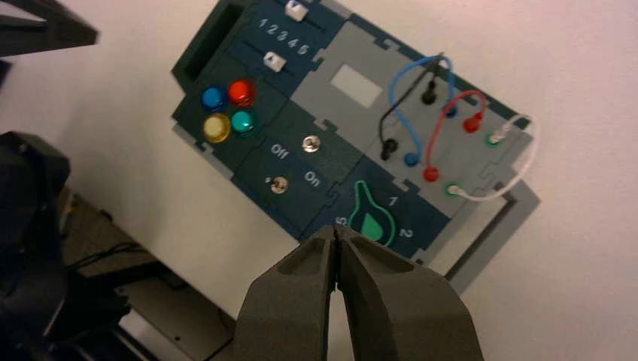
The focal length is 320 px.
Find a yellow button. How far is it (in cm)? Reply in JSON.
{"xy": [218, 122], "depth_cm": 34.5}
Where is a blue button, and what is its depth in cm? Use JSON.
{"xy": [214, 95], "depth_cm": 34.9}
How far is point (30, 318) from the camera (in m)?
0.385
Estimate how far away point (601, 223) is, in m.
0.325
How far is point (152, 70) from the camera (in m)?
0.493
